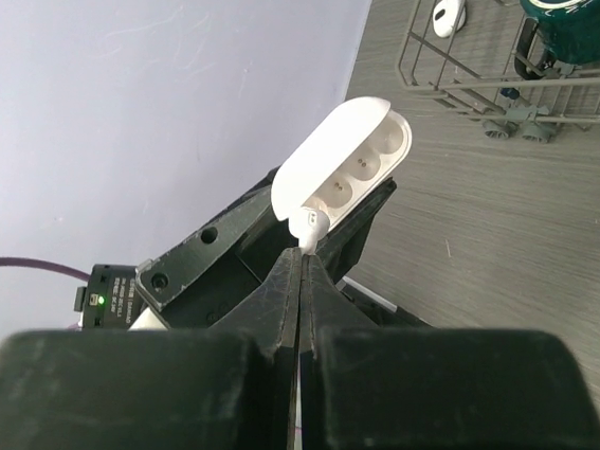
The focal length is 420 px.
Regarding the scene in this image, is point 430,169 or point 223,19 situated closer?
point 430,169

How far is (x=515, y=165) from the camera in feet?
1.498

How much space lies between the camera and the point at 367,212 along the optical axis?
188 mm

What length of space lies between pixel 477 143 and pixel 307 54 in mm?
408

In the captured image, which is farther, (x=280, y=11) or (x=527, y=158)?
(x=280, y=11)

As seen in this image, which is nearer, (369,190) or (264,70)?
(369,190)

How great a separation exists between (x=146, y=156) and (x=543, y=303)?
1.977 feet

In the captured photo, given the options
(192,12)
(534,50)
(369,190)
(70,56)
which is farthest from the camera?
(192,12)

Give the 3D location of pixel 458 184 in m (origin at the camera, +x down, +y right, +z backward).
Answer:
(-0.051, 0.201, -0.518)

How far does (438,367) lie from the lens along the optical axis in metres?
0.033

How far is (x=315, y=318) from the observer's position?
0.089 metres

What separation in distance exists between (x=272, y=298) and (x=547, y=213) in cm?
41.4

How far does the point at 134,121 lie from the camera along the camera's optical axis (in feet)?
2.184

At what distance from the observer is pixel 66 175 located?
0.638 m

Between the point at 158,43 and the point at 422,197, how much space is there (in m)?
0.474

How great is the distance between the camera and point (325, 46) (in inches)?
31.07

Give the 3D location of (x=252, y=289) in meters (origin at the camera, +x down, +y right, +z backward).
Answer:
(0.035, -0.026, -0.226)

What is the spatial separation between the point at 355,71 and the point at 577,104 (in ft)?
1.338

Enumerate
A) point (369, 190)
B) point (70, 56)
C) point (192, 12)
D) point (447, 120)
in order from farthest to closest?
point (192, 12) → point (70, 56) → point (447, 120) → point (369, 190)

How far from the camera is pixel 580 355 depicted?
0.376m

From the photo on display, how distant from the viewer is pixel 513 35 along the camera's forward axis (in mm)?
480

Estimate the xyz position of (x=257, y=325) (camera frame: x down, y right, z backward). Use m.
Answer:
(0.020, -0.009, -0.085)

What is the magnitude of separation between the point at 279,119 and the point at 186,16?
23.3 centimetres
